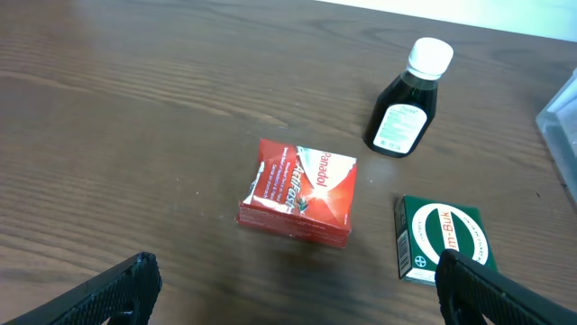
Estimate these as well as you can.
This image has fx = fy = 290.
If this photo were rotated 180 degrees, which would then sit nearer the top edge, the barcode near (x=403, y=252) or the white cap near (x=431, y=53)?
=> The barcode
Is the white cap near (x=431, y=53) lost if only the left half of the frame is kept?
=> Yes
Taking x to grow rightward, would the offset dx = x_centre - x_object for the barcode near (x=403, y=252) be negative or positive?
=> Negative
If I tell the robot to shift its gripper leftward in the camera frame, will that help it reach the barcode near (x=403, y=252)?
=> No
